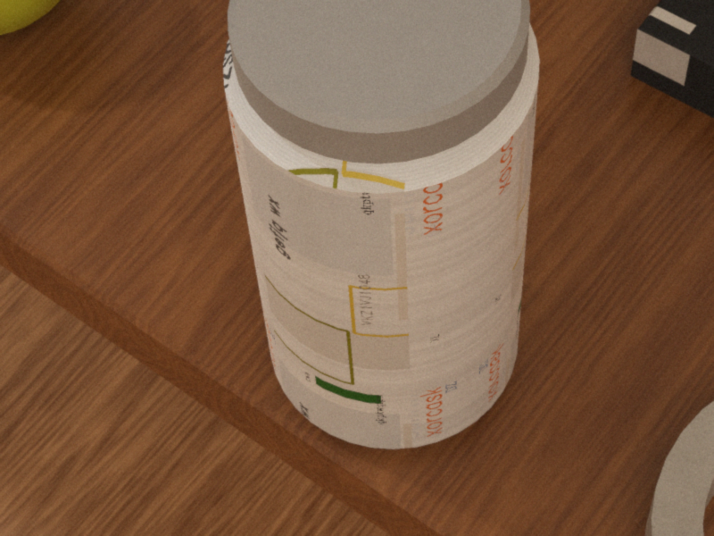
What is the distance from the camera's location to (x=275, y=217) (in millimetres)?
399

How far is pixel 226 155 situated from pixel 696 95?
0.148 metres

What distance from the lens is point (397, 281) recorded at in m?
0.403

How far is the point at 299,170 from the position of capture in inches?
14.75

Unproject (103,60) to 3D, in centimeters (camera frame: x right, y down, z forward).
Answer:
(-8.3, -6.8, 56.4)

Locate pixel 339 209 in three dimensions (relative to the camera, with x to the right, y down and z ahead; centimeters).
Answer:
(-0.4, -1.3, 37.9)

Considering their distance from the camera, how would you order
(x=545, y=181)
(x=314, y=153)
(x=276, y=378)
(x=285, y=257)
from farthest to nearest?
(x=545, y=181)
(x=276, y=378)
(x=285, y=257)
(x=314, y=153)

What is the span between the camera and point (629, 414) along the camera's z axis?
1.603 ft

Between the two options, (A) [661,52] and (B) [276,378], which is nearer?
(B) [276,378]

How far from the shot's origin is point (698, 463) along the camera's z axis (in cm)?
45.4

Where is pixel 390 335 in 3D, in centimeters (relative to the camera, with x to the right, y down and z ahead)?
(0.8, 1.7, 42.5)

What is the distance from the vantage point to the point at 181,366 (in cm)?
51.3

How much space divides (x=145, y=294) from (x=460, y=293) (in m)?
0.134

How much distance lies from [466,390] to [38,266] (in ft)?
0.490

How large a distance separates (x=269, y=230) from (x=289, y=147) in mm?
38

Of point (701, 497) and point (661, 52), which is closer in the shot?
point (701, 497)

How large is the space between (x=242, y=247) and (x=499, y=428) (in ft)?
0.322

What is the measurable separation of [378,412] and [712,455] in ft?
0.292

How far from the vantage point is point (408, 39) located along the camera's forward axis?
36.8 centimetres

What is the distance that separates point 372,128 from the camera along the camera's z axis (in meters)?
0.358

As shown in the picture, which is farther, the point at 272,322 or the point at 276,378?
the point at 276,378

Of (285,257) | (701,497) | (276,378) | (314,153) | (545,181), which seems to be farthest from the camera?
(545,181)

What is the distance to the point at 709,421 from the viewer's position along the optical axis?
460mm
